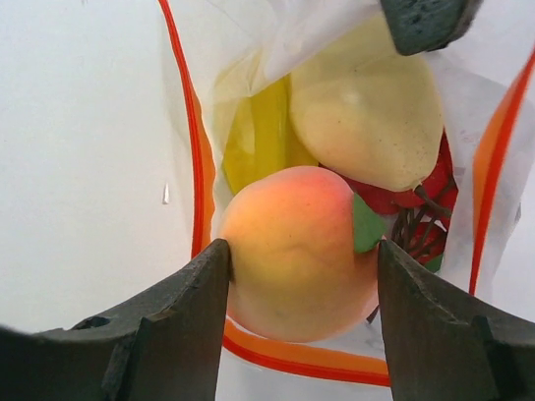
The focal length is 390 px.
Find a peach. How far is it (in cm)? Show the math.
Position in the image: (303, 287)
Edge pixels: (289, 168), (309, 341)
Size in the image = √((309 − 289)² + (341 − 168)²) = 174 px
Physical size ≈ 6.6 cm
Depth = focal length × physical size ÷ size in the image = 390 × 6.6 ÷ 174 = 14.8 cm
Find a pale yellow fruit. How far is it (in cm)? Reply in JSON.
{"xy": [367, 110], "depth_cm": 16.6}
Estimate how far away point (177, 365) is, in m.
0.080
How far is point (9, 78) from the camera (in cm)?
18.5
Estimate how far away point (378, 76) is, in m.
0.168
